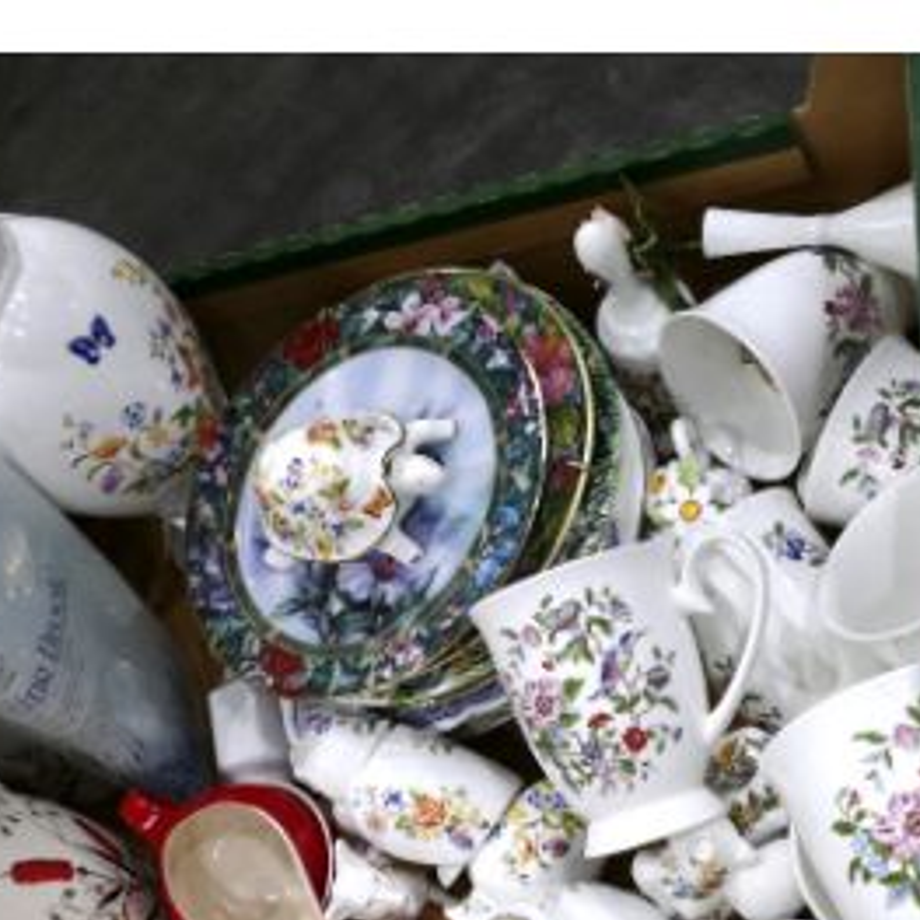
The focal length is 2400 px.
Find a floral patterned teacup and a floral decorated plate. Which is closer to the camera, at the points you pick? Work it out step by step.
Floral patterned teacup: at (879, 834), depth ≈ 85.0 cm
Floral decorated plate: at (446, 522), depth ≈ 101.0 cm
Depths: 85.0 < 101.0
Closer to the camera: floral patterned teacup
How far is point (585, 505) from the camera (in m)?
1.00
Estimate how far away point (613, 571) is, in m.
0.93
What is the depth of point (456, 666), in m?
1.01
